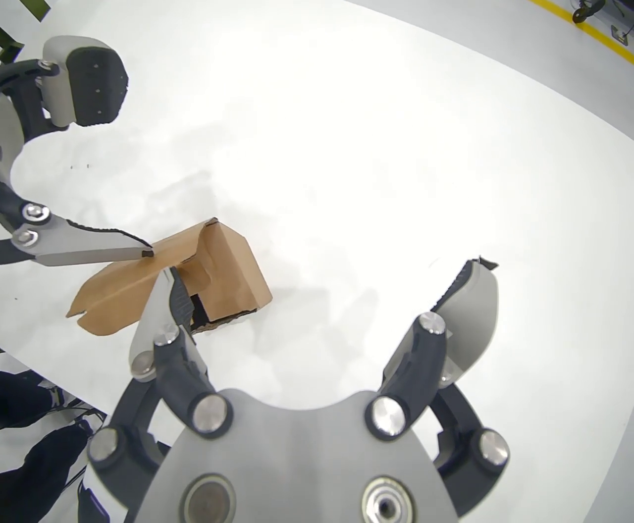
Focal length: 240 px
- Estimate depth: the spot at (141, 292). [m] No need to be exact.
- 0.13m
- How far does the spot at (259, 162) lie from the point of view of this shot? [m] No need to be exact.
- 0.28m
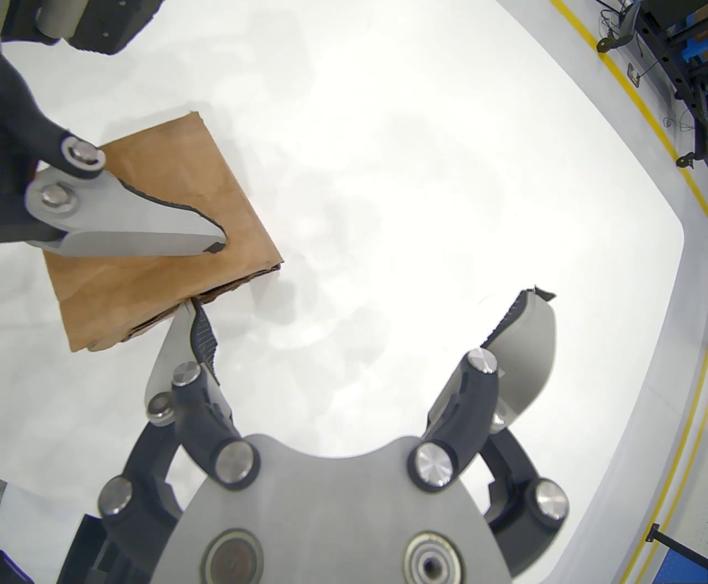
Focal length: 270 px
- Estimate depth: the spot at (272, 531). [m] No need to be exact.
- 0.05m
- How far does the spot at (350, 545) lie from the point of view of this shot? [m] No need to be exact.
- 0.05m
